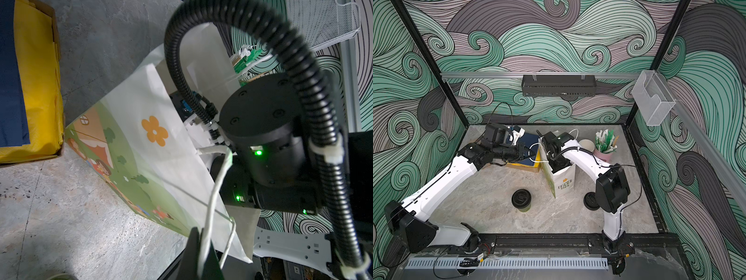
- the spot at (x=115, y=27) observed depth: 37.7 cm
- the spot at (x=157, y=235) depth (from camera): 38.6 cm
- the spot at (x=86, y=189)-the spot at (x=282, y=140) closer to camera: the spot at (x=282, y=140)
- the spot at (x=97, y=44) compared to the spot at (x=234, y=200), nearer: the spot at (x=234, y=200)
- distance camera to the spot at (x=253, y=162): 10.1 cm
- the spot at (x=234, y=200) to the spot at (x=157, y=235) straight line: 30.2 cm
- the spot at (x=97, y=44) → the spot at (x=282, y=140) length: 39.5 cm
